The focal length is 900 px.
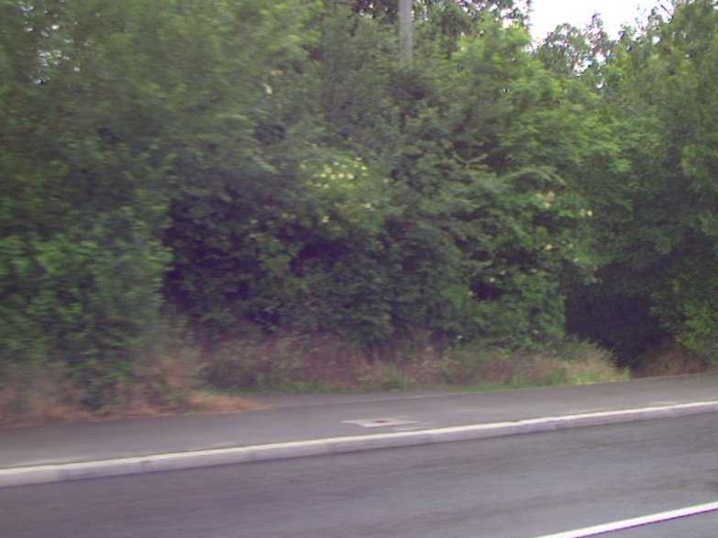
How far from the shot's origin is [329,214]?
1482cm

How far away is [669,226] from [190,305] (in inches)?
404

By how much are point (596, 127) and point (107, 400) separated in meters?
12.3

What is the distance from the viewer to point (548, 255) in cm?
1660

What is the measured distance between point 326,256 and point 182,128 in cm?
563

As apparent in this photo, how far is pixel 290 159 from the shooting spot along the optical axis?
46.8ft

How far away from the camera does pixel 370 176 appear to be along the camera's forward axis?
13962 millimetres

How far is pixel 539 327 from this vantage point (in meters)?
17.3

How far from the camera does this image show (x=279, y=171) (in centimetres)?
1458

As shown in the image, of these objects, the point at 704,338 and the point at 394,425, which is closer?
the point at 394,425

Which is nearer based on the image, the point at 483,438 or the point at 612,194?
the point at 483,438

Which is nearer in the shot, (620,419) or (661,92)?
(620,419)

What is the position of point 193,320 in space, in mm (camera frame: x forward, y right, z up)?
(14937, -2774, -821)

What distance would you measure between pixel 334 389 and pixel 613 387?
4.06 meters

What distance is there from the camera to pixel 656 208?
63.7 feet

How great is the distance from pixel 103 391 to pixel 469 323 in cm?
773

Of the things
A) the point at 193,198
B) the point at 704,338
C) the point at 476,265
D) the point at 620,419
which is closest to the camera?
the point at 620,419

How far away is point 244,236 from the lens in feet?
48.6

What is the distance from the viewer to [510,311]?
16.2 m

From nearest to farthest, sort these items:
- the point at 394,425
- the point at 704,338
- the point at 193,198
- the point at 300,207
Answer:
the point at 394,425, the point at 193,198, the point at 300,207, the point at 704,338

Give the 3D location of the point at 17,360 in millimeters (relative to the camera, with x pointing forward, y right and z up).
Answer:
(9875, -3840, -989)

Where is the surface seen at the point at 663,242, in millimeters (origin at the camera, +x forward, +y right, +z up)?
(18613, 6051, 513)

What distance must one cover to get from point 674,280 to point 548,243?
467cm
